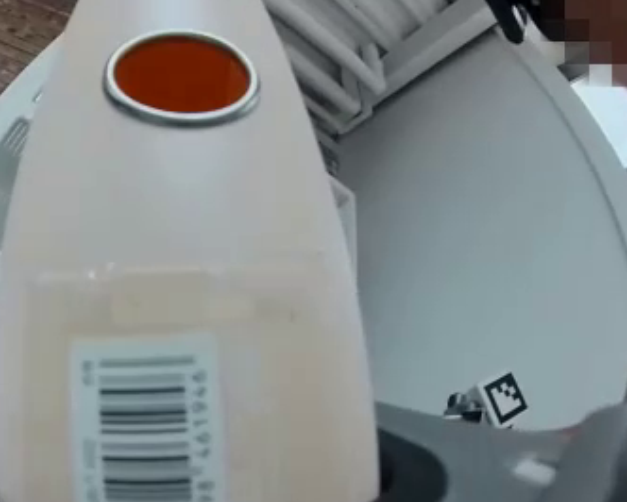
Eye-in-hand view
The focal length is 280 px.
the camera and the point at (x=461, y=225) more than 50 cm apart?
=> yes
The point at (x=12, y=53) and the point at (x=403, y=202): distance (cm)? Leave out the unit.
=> 166.4
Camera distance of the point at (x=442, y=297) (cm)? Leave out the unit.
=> 106.5
